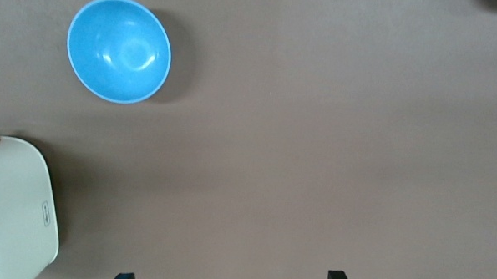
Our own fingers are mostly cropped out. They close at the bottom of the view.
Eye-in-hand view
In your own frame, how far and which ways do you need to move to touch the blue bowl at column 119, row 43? Left by 18.8 centimeters, then up by 19.8 centimeters, then forward by 32.5 centimeters
